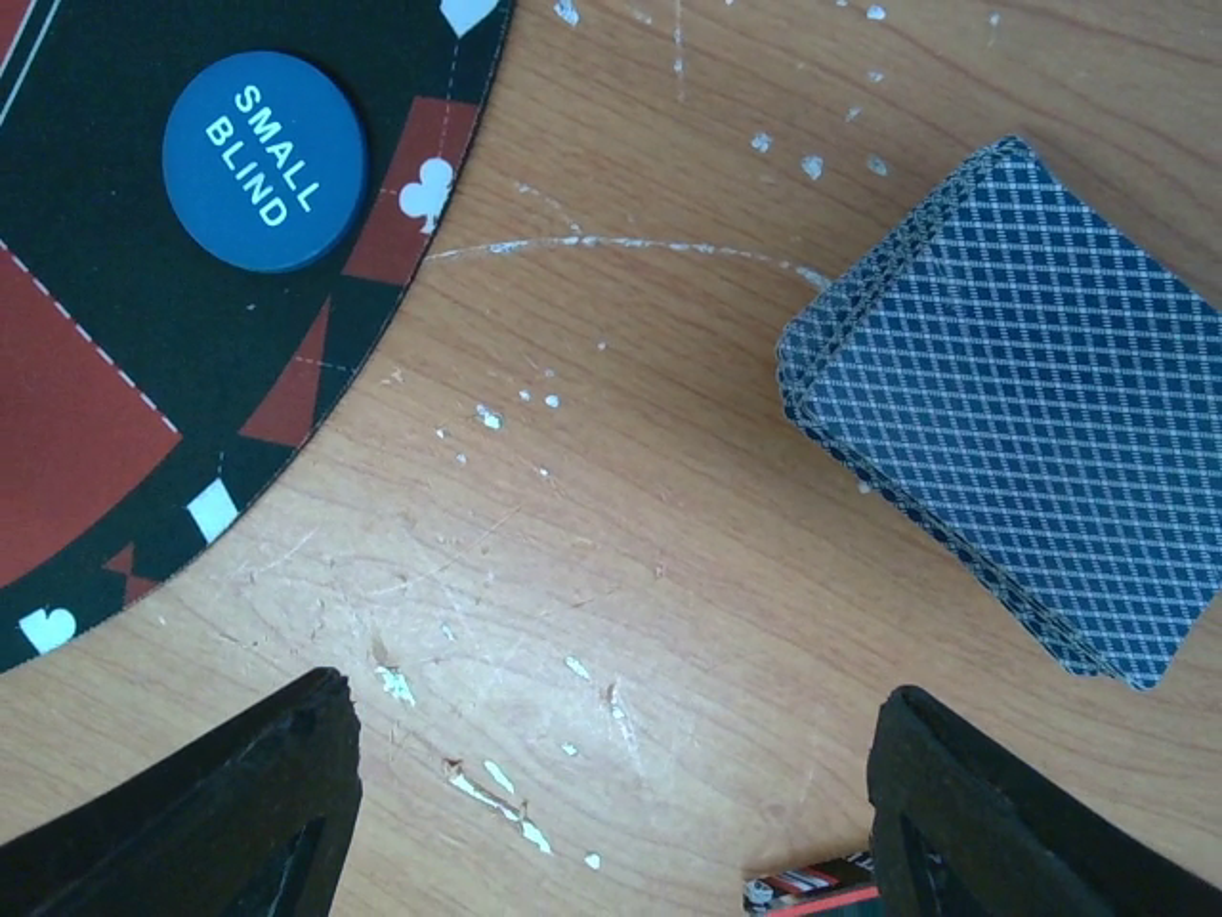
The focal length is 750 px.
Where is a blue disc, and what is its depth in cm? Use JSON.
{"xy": [264, 138], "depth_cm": 16.8}
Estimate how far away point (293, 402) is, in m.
0.178
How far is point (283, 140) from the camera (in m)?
0.168
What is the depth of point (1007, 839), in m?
0.065
